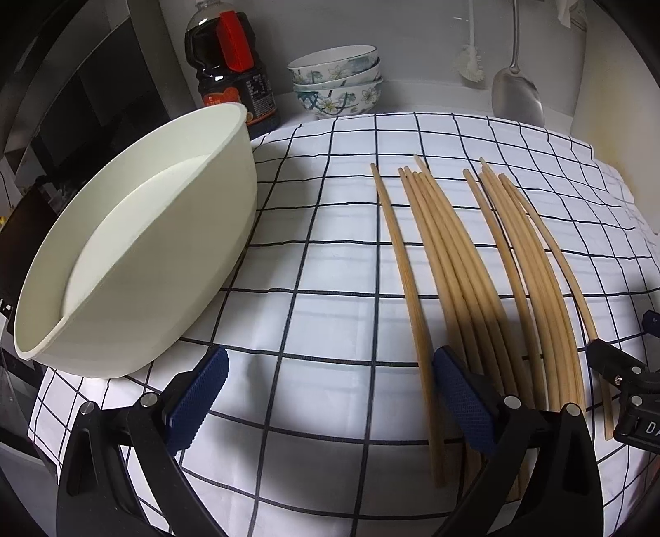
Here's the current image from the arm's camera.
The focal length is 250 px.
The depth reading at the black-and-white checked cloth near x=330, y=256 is sixteen centimetres.
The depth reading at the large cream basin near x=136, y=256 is eight centimetres.
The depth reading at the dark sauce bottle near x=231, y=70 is twenty-three centimetres.
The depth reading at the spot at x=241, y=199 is fourteen centimetres.
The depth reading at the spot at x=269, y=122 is thirty centimetres.
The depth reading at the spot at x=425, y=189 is eighteen centimetres.
